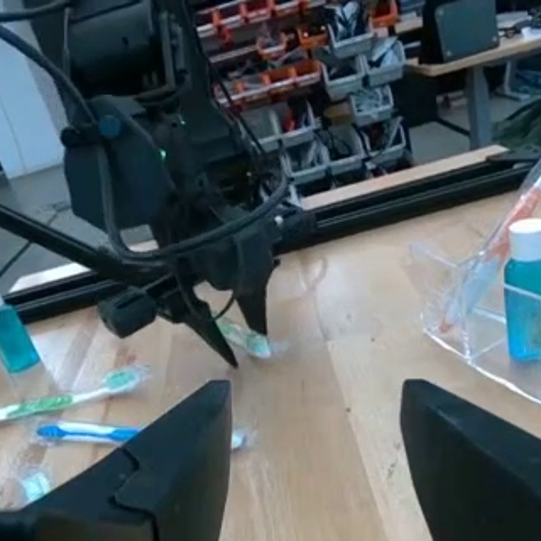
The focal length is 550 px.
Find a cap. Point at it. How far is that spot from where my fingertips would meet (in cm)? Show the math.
Where the fingertips would meet: at (315, 399), depth ≈ 10.9 cm
Cap: at (528, 230), depth ≈ 33.0 cm
Forward = object depth - fingertip depth = 33.0 - 10.9 = 22.1 cm
Right of the fingertips ≈ 15.1 cm
Down from the fingertips ≈ -6.5 cm
Total distance = sqrt(forward^2 + right^2 + down^2) = sqrt(22.1^2 + 15.1^2 + (-6.5)^2) = 27.5 cm
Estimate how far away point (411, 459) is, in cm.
10.0
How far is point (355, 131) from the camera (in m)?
2.175
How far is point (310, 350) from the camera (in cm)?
45.4
